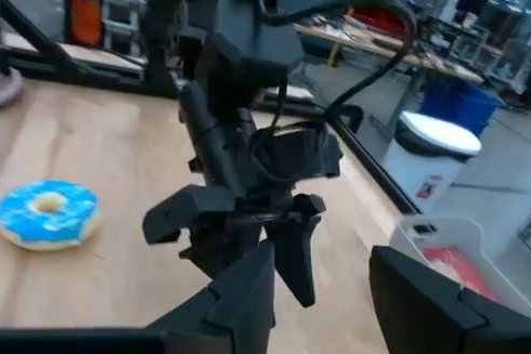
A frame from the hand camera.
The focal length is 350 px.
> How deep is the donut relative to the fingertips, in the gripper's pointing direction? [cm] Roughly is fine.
20 centimeters.
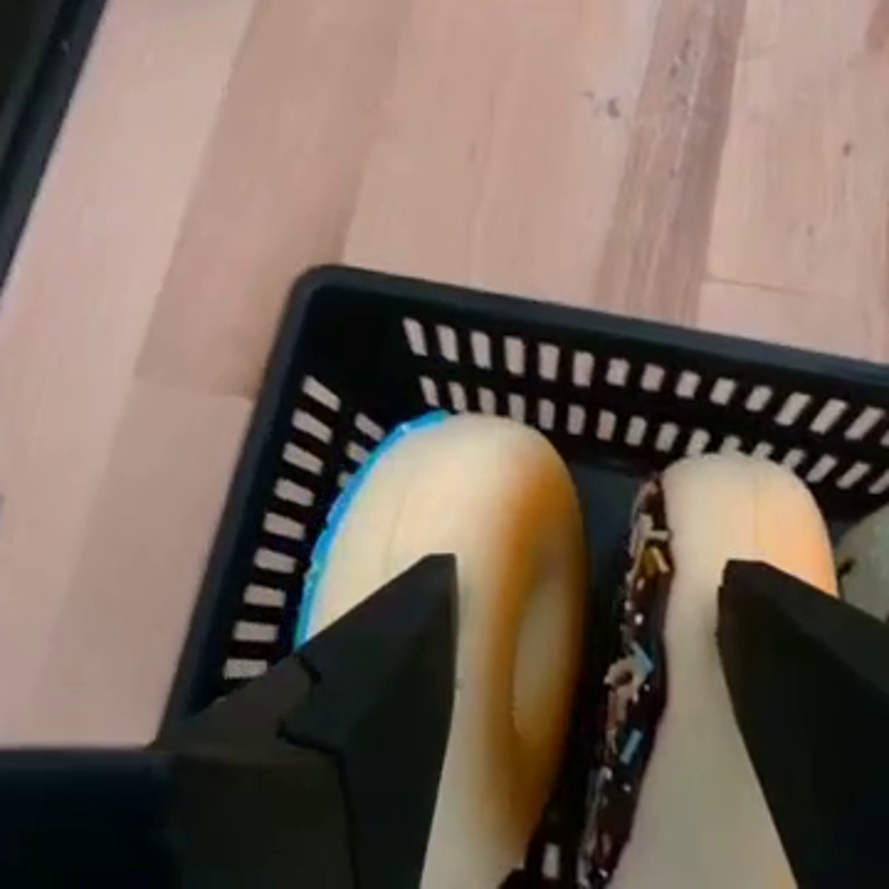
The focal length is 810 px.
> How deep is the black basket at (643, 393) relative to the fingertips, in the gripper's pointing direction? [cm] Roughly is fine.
6 centimeters.
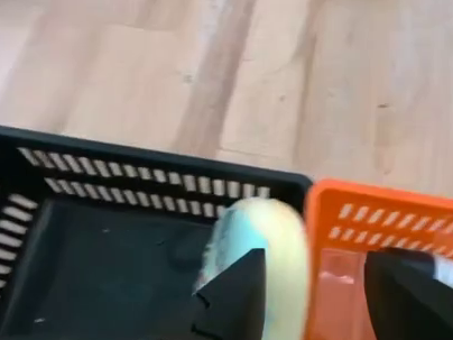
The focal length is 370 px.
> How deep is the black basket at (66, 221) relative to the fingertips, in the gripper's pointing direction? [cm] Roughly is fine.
8 centimeters.
